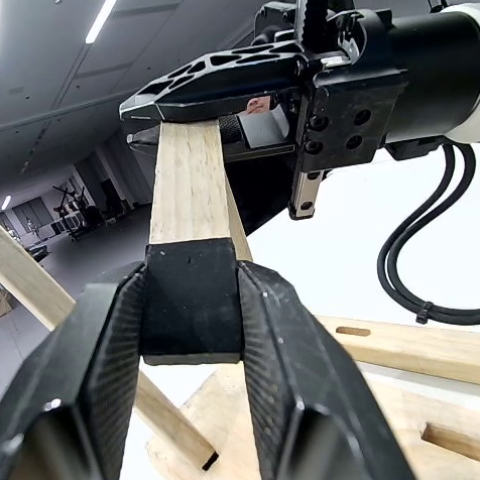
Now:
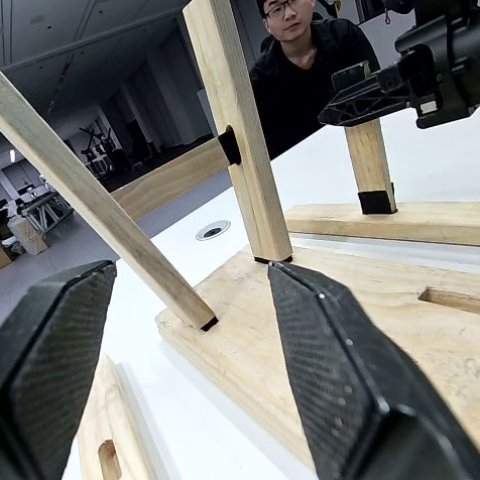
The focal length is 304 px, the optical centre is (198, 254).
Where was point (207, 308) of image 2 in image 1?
[206, 442]
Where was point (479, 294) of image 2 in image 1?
[477, 436]
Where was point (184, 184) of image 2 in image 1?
hidden
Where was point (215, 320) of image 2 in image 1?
[215, 455]
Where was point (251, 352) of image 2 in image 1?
out of view
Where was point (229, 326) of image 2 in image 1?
[231, 464]
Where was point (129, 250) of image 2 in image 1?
hidden
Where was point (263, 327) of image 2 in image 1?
hidden
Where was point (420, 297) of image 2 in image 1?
[422, 437]
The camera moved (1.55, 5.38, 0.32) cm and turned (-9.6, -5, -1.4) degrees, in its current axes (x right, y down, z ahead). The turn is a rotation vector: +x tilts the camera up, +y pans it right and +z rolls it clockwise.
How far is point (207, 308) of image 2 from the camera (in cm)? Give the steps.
Match in image 1: (206, 442)
Lens distortion: small
Corrected for the turn = (206, 442) rotated by (9.6, 5, 1.4) degrees = (227, 379)
Disparity in y = 379 - 308 = 71 px
Pixels from centre = 379 - 254 = 125 px
Depth = (focal length * move down - pixels from centre * move ahead) / disparity = (304 * 5.38 - 125 * 0.32) / 71 = (1635.52 - 40) / 71 = 1595.52 / 71 = 22.5 cm
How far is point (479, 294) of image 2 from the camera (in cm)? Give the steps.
Match in image 1: (477, 436)
Lens distortion: small
Corrected for the turn = (477, 436) rotated by (9.6, 5, 1.4) degrees = (498, 391)
Disparity in y = 391 - 294 = 97 px
Pixels from centre = 391 - 254 = 137 px
Depth = (focal length * move down - pixels from centre * move ahead) / disparity = (304 * 5.38 - 137 * 0.32) / 97 = (1635.52 - 43.84) / 97 = 1591.68 / 97 = 16.4 cm
